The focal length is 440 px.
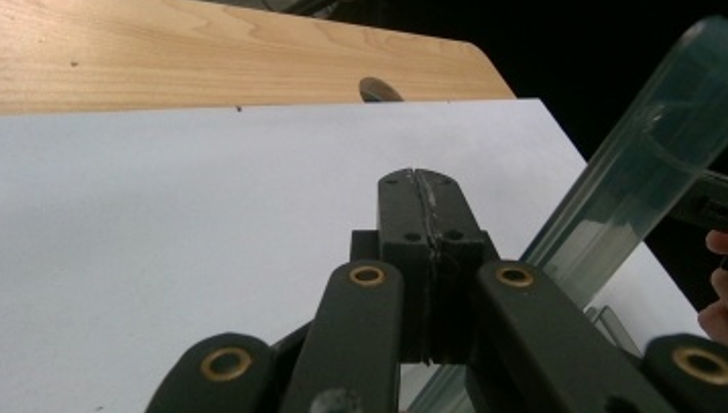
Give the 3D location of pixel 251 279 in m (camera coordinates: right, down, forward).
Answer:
(-0.045, 0.029, 0.177)

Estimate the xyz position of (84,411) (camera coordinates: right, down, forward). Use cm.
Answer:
(-7.9, 5.8, 12.6)

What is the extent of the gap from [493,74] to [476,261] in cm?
48.6

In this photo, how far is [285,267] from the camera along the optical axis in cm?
19.0

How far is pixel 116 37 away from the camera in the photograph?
0.744ft

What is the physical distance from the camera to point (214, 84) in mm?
252

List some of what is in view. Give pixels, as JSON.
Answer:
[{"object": "lid", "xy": [649, 161]}]

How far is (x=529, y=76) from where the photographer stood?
2.914 ft

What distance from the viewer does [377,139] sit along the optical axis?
0.279m

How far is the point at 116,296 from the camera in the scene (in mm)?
146

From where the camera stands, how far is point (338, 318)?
0.065 metres

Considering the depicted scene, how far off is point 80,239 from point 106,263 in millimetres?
12

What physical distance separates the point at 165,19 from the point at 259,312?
7.31 inches

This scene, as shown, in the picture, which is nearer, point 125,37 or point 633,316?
point 125,37

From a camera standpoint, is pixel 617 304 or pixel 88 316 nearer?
pixel 88 316

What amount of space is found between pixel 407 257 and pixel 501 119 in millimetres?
363

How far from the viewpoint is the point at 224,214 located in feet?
0.610

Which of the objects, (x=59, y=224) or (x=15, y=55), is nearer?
(x=59, y=224)
